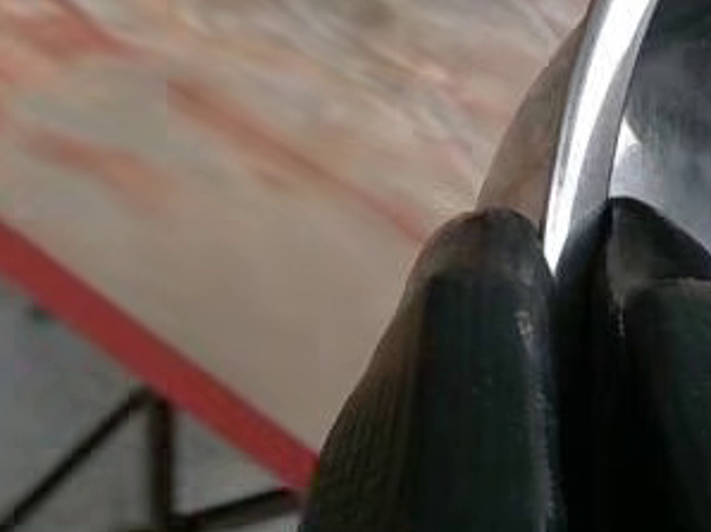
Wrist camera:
Input: What's the as-the-crow-flies distance from the surface at (433, 141) to the surface at (46, 282)?
Output: approx. 22.4 cm
Input: Depth check: which is nearer the camera, the surface at (363, 227) or the surface at (46, 282)?
Output: the surface at (46, 282)
Input: does the surface at (258, 311) exceed 50 cm in distance from the camera
Output: no
Input: How far away from the viewer does the surface at (433, 141) sit?
Output: approx. 47.5 cm
Input: how about the surface at (158, 363), is it farther than 12 cm from the camera
Output: yes
